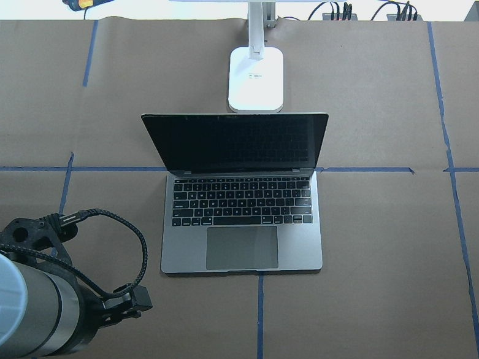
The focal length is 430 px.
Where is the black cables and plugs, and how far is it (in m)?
(405, 12), 1.135 m
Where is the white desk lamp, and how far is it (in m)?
(256, 71), 0.960 m
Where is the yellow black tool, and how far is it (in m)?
(77, 5), 1.191 m
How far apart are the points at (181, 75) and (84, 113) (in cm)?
23.1
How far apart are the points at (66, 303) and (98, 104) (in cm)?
69.5
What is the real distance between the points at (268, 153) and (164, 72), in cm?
32.1
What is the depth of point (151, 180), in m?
0.89
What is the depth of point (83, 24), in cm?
103.0
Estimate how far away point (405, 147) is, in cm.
92.2
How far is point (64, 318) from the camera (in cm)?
36.5
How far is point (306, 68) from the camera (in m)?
0.99
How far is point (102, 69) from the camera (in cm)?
97.7
